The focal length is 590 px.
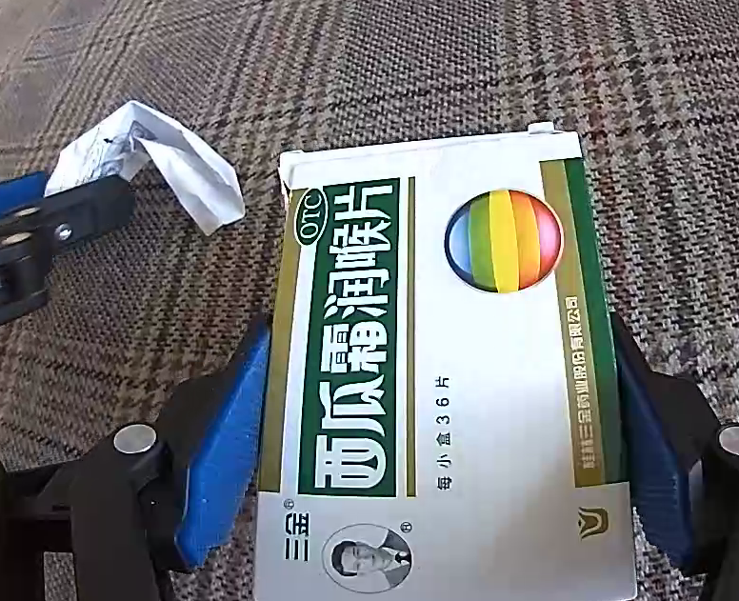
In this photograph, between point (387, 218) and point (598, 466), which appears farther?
point (387, 218)

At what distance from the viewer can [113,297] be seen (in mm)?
200

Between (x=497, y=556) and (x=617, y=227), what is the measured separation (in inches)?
3.82

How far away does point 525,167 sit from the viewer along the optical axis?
115 millimetres

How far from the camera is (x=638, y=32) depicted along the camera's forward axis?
0.561ft

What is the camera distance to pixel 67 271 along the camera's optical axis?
21.4 cm

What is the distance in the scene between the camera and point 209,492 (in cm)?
8.4

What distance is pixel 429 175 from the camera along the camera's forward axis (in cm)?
12.0

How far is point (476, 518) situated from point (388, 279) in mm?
48

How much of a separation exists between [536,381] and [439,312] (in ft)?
0.073

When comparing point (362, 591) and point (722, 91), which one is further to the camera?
point (722, 91)

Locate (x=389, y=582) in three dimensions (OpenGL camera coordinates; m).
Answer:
(0.002, -0.049, -0.093)

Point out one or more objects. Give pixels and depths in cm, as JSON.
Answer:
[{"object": "box", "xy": [444, 374], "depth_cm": 10.4}]

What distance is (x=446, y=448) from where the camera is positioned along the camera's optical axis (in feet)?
0.325

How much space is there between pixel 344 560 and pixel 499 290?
5.7 centimetres

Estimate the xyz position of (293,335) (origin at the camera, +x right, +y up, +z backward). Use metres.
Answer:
(-0.015, -0.007, -0.114)

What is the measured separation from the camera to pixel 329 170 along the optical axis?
0.419ft
